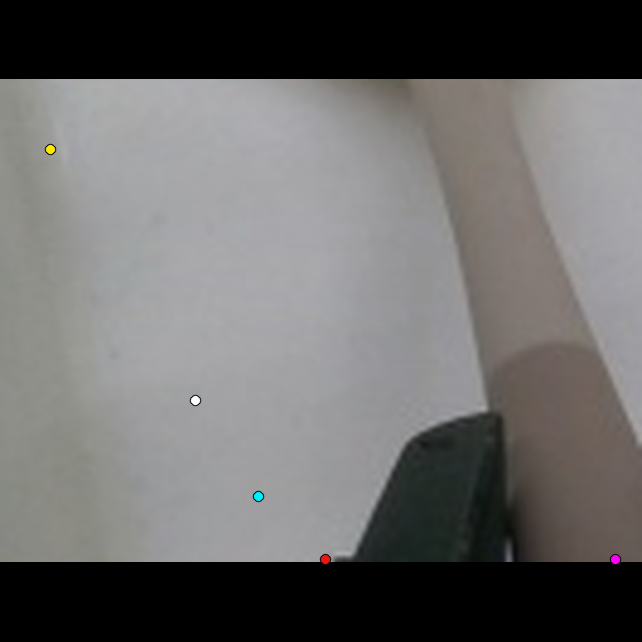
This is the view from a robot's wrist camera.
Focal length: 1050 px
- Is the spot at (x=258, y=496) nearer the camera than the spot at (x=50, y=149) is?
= Yes
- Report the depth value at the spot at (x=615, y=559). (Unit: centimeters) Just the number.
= 8.0
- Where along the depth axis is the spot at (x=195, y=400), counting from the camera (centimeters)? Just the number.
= 20.4
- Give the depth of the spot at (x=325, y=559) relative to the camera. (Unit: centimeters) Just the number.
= 18.5
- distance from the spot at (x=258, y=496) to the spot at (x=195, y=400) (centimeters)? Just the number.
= 2.3
